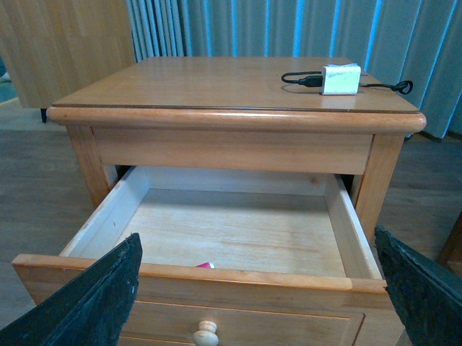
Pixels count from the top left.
- the drawer near (289, 280) alignment move from the gripper axis: 4.3 centimeters to the right and 13.4 centimeters down
- end effector to the drawer near (289, 280) axial: 9.6 centimeters
